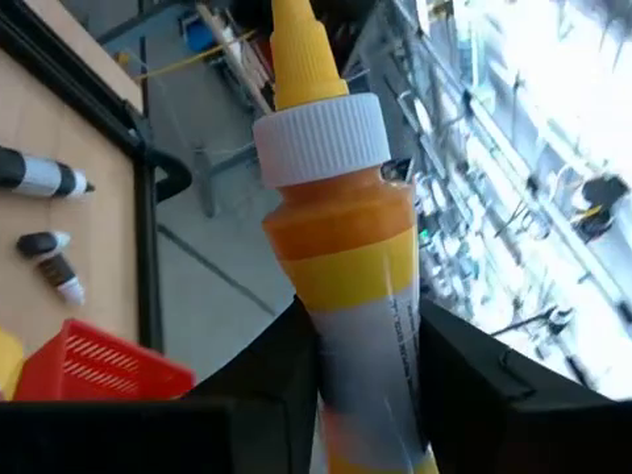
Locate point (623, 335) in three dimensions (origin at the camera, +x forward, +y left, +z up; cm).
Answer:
(358.0, -262.7, -83.9)

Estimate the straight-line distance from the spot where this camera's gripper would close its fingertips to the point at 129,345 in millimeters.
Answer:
278

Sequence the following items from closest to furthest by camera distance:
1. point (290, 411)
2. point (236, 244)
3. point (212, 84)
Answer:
point (290, 411), point (236, 244), point (212, 84)

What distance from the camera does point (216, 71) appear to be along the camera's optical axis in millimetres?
4534

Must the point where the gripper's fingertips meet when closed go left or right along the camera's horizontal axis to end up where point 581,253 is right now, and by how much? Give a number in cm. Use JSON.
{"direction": "right", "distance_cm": 230.3}

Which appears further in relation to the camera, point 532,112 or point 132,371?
point 532,112

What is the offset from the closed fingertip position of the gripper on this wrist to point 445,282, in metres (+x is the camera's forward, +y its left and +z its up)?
(4.710, -1.461, -0.497)

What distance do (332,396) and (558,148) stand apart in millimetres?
4239

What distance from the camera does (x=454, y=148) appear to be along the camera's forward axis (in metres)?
4.731

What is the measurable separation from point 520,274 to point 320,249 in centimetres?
492.6

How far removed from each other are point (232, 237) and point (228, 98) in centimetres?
221.9

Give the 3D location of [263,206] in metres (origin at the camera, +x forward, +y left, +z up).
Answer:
(4.228, 0.513, 0.305)

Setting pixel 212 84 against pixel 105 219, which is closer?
pixel 105 219

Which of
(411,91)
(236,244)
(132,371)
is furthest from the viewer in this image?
(411,91)

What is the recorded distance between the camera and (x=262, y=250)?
364.8 centimetres

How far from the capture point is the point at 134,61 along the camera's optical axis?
2.723 meters

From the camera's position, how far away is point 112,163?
0.521 meters

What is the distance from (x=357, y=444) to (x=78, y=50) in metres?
0.599

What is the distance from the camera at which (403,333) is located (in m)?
0.080

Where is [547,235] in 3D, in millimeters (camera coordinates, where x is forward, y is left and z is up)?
(3992, -2185, 18)

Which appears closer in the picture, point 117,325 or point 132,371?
point 132,371

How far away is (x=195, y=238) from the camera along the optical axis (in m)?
2.534

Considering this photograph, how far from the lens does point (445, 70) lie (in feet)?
14.847

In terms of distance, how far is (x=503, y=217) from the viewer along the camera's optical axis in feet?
14.675

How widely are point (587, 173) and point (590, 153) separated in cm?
17.2

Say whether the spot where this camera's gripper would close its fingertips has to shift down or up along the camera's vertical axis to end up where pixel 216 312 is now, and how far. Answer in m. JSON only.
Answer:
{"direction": "down", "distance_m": 0.409}

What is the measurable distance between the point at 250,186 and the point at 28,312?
12.591 ft
